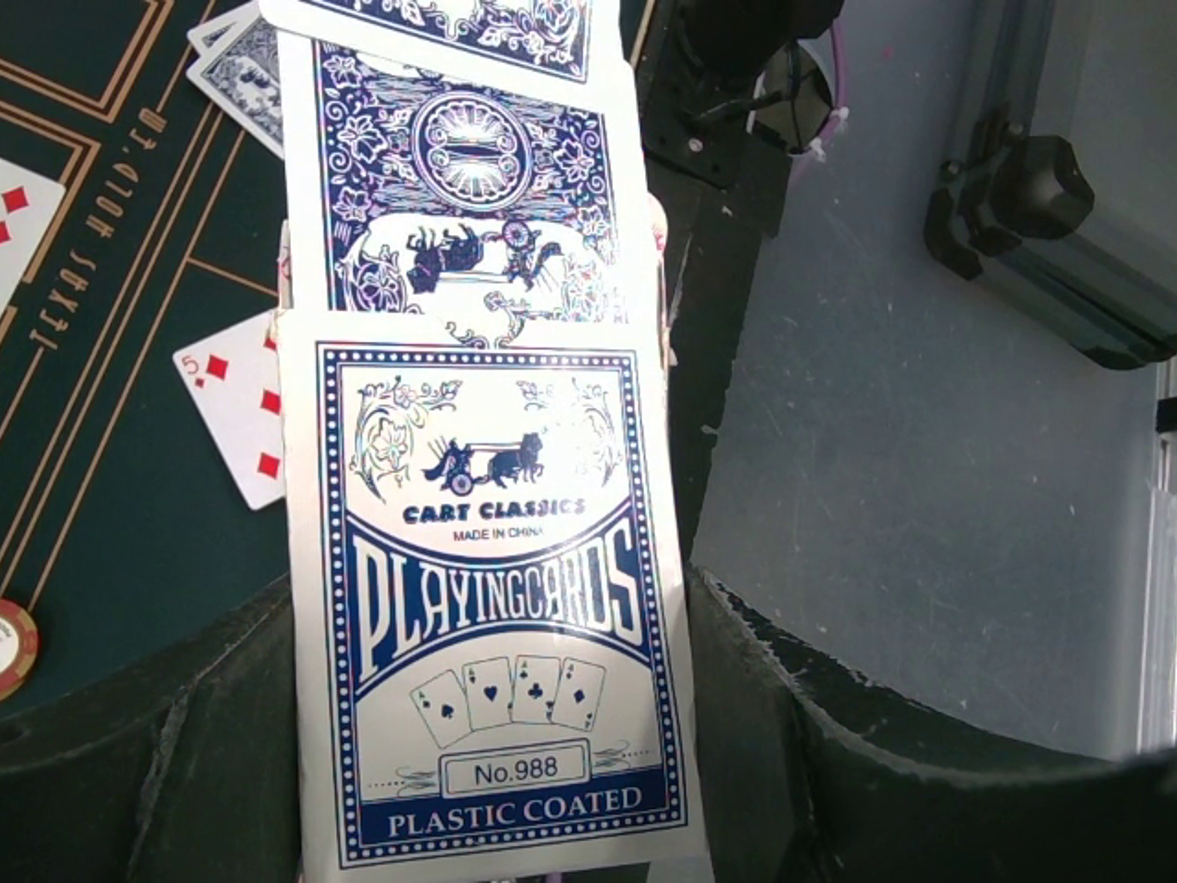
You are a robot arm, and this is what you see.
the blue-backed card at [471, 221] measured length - 6 cm
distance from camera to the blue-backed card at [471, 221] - 13 cm
